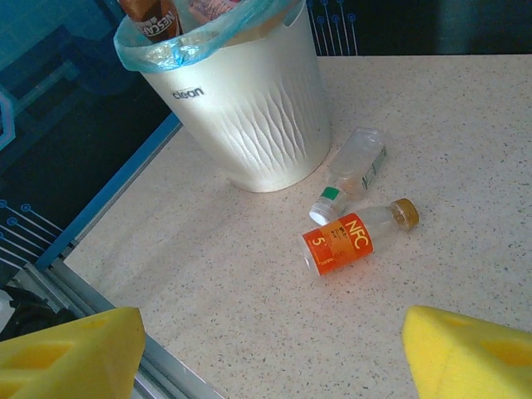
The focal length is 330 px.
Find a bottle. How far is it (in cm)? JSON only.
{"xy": [364, 232], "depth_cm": 40.3}
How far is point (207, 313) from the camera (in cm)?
47.6
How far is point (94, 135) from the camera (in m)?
0.761
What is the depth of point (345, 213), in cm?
49.3
